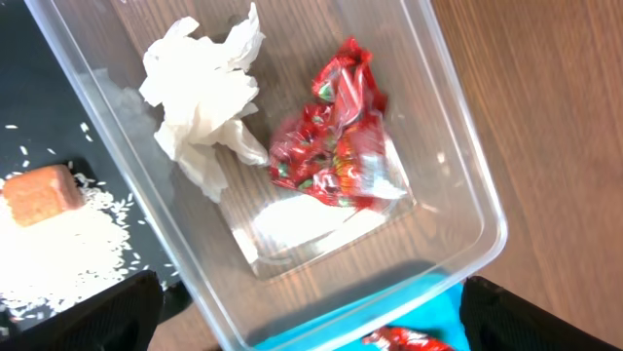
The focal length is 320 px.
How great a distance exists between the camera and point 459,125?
0.611 feet

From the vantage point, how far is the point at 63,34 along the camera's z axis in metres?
0.154

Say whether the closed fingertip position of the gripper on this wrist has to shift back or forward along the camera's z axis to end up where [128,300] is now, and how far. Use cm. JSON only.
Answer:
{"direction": "back", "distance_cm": 1.7}

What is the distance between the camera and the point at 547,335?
63 millimetres

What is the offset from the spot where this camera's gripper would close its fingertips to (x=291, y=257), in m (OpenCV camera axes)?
(-0.018, 0.038, 0.185)

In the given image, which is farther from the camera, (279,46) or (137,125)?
(279,46)

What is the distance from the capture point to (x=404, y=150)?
0.892ft

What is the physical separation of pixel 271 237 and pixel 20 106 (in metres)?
0.214

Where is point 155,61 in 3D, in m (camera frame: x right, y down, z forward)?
(-0.090, -0.066, 0.180)

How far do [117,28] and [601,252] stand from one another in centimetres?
49.5

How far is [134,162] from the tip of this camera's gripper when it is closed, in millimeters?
123

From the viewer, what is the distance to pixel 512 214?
307mm

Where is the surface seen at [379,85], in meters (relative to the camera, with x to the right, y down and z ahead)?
(0.056, -0.077, 0.266)

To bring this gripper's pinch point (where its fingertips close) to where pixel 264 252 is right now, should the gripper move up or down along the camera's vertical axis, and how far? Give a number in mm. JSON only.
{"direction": "down", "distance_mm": 32}

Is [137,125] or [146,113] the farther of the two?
[146,113]

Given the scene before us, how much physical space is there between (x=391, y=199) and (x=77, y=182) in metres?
0.259

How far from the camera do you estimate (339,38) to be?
0.866 ft

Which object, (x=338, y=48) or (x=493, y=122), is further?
(x=493, y=122)

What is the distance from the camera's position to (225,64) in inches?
7.33

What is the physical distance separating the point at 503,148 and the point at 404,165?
0.341 feet

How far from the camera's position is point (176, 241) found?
0.173 m

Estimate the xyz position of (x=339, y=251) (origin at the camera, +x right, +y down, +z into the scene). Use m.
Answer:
(0.024, 0.067, 0.286)

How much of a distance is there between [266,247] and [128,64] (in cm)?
18.1

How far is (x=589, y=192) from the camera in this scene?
317 mm

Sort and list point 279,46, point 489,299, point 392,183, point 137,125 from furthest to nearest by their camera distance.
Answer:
point 392,183 > point 279,46 > point 137,125 > point 489,299

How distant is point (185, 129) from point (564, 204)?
1.173 ft

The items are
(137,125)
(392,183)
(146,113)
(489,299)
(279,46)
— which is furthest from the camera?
(392,183)
